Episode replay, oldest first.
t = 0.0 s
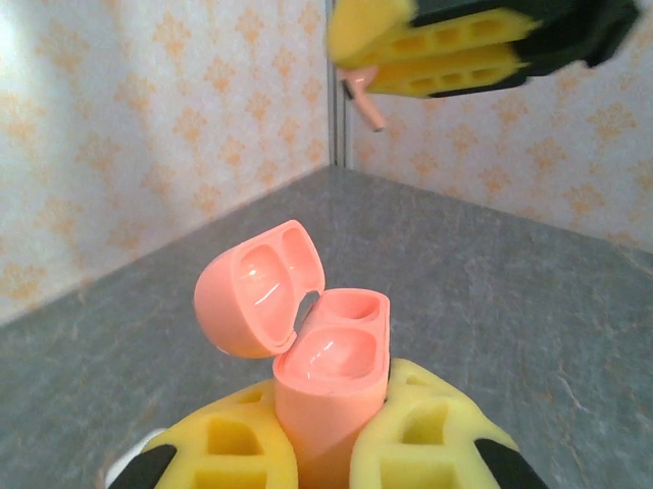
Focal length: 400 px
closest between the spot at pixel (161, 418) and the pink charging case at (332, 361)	the pink charging case at (332, 361)
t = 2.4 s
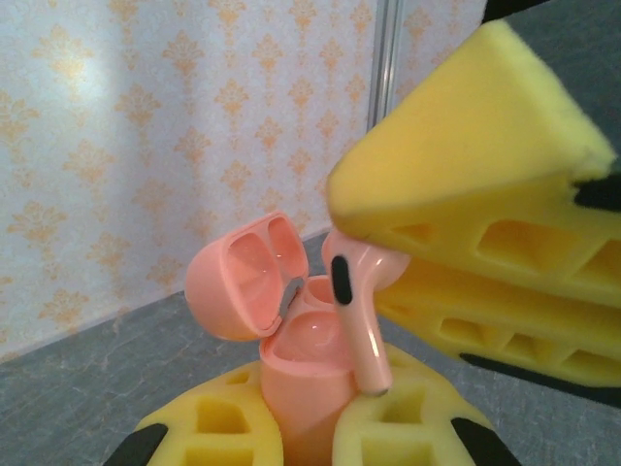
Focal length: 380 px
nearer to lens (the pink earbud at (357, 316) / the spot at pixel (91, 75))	the pink earbud at (357, 316)
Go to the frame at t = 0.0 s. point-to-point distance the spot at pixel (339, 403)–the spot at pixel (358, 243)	0.55m
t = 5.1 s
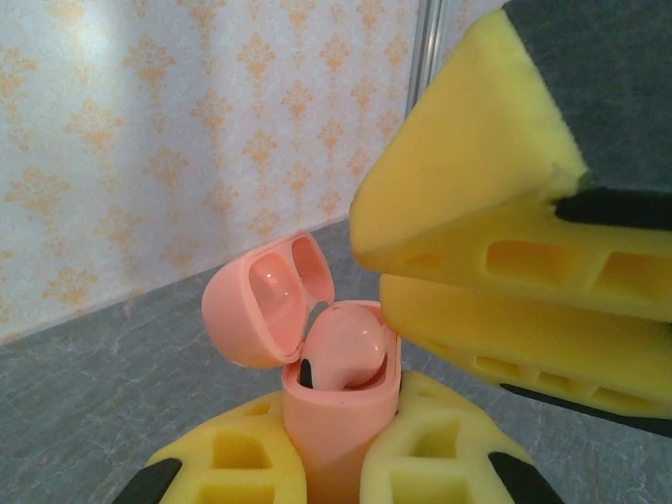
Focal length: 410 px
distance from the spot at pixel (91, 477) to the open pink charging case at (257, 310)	0.38m
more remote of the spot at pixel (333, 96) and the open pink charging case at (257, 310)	the spot at pixel (333, 96)
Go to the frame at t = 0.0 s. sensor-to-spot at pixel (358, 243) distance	0.61m
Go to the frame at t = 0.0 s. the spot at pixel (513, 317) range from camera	0.47m
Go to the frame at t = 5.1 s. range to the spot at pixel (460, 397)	0.08m
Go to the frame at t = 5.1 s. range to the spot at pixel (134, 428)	0.38m
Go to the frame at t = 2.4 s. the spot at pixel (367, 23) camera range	0.72m
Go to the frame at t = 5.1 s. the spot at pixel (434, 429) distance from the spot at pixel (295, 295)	0.04m
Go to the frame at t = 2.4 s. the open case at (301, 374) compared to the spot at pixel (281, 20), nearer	the open case at (301, 374)
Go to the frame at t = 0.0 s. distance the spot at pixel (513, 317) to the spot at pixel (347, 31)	0.43m
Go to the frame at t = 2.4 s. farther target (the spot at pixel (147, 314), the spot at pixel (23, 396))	the spot at pixel (147, 314)
